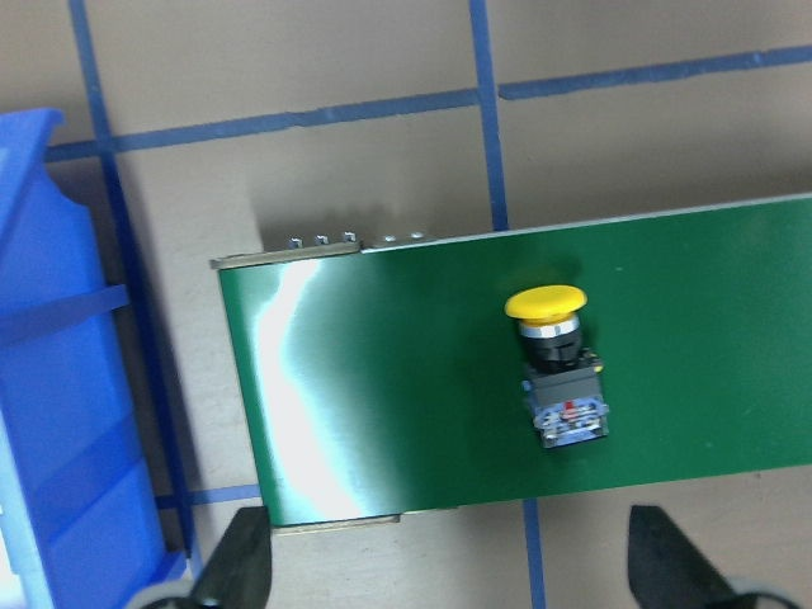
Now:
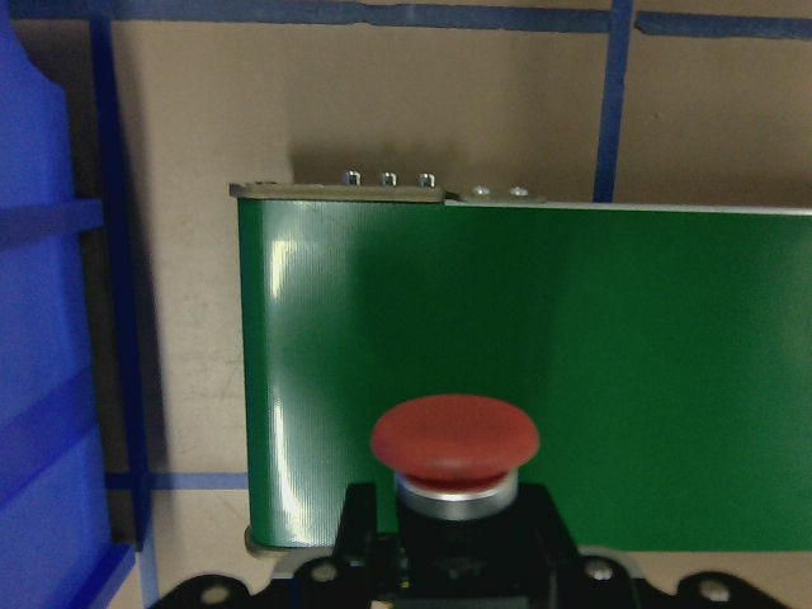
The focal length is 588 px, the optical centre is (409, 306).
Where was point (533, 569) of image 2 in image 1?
on the gripper
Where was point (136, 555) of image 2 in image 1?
[186, 561]
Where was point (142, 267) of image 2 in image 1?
[161, 331]
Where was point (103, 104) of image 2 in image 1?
[117, 216]
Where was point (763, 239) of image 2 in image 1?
[600, 241]
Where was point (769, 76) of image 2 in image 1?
[611, 114]
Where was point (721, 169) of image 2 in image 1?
[588, 189]
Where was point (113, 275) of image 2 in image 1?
[140, 341]
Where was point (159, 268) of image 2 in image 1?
[173, 330]
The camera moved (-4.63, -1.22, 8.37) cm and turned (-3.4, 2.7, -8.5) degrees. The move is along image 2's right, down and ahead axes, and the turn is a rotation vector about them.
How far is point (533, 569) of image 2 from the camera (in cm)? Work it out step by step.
In image 1: it moves with the camera, so can't triangulate
Depth by eye ≈ 13.5 cm
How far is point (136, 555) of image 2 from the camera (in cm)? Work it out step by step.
In image 1: (186, 561)
Lens distortion: small
Corrected for the turn = (186, 561) rotated by (3.4, -2.7, 8.5) degrees = (126, 488)
Disparity in y = 488 − 555 = -67 px
Pixels from centre = 488 − 306 = 182 px
Depth = (focal length × move down − pixels from centre × move ahead) / disparity = (588 × (-1.22) − 182 × 8.37) / (-67) = (-717.36 − 1523.34) / (-67) = -2240.7 / (-67) = 33.4 cm
